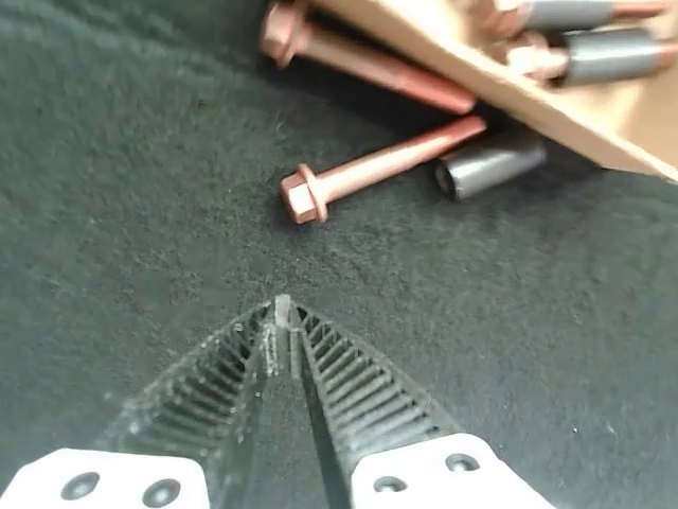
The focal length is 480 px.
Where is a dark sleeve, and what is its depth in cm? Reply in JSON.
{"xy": [493, 164], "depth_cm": 17.2}
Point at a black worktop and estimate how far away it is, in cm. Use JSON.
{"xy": [127, 159], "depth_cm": 15.2}
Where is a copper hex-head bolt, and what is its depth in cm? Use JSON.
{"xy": [381, 168], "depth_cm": 16.3}
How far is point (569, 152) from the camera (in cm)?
18.0
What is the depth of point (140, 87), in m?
0.148
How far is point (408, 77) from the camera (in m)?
0.161
